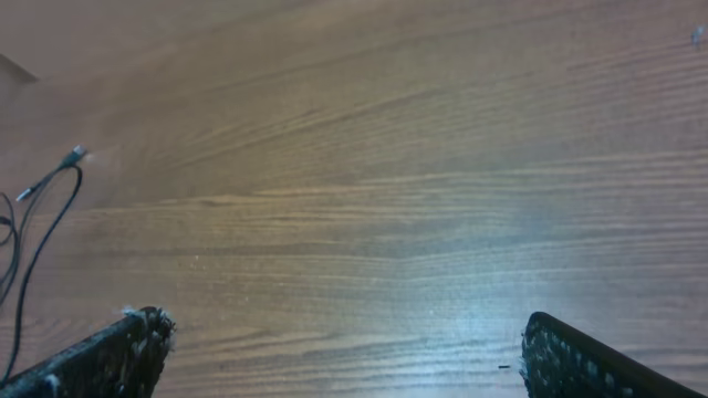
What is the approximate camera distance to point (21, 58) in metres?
0.807

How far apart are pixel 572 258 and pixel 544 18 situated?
298 millimetres

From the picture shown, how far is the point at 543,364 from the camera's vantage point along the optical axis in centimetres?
8.6

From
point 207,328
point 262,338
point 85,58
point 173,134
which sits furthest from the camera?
point 85,58

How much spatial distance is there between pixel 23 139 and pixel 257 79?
22.76 inches

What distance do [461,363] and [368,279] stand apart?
11.0 centimetres

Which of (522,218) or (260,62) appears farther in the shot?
(260,62)

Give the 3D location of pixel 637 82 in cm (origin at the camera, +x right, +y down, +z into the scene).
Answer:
(28.3, -11.4, 35.0)

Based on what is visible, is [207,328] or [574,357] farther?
[207,328]

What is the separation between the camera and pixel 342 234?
384 millimetres

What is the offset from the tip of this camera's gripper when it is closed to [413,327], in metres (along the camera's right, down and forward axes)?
(0.056, 0.081, 0.223)

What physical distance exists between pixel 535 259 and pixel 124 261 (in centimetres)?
49.6

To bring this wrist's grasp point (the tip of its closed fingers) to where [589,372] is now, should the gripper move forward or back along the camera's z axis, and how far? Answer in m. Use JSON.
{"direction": "back", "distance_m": 0.024}

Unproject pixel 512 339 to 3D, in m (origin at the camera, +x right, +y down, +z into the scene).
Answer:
(0.130, 0.115, 0.287)

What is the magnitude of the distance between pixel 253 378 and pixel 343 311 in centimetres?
10.9

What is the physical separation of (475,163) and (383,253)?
13.3 cm

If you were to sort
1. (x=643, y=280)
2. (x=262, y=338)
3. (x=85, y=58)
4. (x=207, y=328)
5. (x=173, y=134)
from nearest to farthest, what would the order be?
(x=643, y=280) → (x=262, y=338) → (x=207, y=328) → (x=173, y=134) → (x=85, y=58)

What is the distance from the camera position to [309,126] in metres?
0.477

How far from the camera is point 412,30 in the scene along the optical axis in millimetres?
495

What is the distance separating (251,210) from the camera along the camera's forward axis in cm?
44.3

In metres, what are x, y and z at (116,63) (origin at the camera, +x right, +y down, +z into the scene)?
(-0.506, -0.290, 0.768)

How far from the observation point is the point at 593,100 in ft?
1.172

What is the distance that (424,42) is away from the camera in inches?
18.73

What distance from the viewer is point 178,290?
42.6 centimetres

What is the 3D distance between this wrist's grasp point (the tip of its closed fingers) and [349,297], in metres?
0.263

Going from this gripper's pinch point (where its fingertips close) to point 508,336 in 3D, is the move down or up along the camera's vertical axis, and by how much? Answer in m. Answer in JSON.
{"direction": "down", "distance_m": 0.078}

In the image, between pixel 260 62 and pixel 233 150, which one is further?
pixel 260 62
